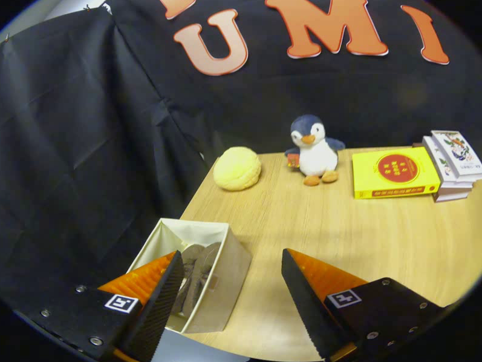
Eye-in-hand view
> For someone behind the camera facing the same way, is the yellow book at 396,173 on their left-hand side?
no
> Suppose the image is mirrored across its vertical midline. Is the plush penguin at 314,151 then right or left of centre?
left
> To push the plush penguin at 314,151 toward the yellow book at 396,173, should I put my hand on the left or right side of the plush penguin at 314,151, as seen from the camera?
left
